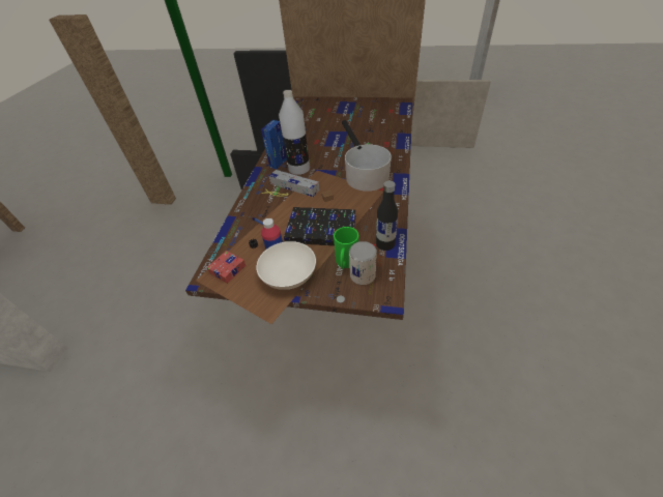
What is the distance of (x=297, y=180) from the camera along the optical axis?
1.314 meters

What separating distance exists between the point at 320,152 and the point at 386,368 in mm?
1040

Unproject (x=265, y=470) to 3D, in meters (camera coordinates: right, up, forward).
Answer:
(-0.264, -0.891, 1.410)

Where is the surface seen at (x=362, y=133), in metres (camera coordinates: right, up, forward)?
(0.139, 0.527, 1.605)

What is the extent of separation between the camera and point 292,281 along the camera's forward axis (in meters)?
1.030

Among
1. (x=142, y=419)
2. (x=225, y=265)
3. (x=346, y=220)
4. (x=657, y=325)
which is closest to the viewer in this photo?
(x=225, y=265)

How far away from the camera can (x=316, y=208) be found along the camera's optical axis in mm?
1213

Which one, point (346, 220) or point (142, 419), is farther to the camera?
point (142, 419)

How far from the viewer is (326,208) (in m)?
1.210

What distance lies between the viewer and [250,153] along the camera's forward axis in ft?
7.840

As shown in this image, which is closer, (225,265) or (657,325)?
(225,265)

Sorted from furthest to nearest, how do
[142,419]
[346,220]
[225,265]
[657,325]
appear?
[657,325] → [142,419] → [346,220] → [225,265]

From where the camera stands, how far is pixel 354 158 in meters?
1.378

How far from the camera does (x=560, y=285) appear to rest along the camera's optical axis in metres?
1.929

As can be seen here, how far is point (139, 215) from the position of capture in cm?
258.8

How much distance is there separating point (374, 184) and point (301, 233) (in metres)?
0.350

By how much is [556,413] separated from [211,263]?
5.006ft

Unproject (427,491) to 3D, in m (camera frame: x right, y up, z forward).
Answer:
(0.362, -0.918, 1.329)

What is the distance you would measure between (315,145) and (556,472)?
162.3cm

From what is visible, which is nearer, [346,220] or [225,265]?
[225,265]

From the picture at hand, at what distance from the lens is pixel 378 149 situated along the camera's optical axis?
1.349 metres

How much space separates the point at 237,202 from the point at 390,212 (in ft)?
2.005

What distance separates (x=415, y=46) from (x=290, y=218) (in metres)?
1.103
